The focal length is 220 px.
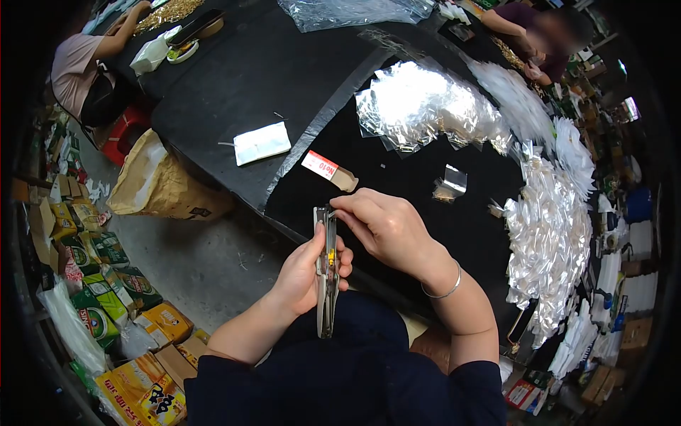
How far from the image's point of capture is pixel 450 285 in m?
0.235

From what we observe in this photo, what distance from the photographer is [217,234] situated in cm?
94.4

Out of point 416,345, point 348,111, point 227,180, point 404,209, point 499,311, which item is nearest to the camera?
point 404,209

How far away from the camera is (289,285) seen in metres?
0.251

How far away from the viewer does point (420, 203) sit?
36.9cm

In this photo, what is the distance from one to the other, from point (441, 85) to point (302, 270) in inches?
17.46

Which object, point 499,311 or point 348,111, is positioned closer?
point 348,111

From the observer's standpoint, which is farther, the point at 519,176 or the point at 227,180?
the point at 519,176

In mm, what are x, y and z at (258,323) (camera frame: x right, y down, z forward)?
(-113, 137, 248)

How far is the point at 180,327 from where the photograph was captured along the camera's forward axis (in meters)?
0.735

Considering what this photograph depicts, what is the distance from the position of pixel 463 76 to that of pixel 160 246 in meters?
1.479

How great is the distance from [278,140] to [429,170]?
0.273 m

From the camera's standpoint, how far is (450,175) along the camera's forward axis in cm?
34.7

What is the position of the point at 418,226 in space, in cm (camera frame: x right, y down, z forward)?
(7.8, 0.8, 21.9)

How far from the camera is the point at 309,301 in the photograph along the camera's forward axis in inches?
10.66

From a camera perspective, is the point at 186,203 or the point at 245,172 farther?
the point at 186,203

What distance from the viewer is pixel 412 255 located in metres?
0.213

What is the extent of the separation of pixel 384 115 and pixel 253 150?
0.778 ft

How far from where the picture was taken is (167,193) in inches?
19.64

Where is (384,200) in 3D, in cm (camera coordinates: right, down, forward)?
(4.1, -1.9, 21.5)

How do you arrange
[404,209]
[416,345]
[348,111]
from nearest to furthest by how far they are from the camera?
[404,209], [348,111], [416,345]

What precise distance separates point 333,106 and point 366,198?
22.8cm

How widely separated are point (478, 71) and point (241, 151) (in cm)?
67.3
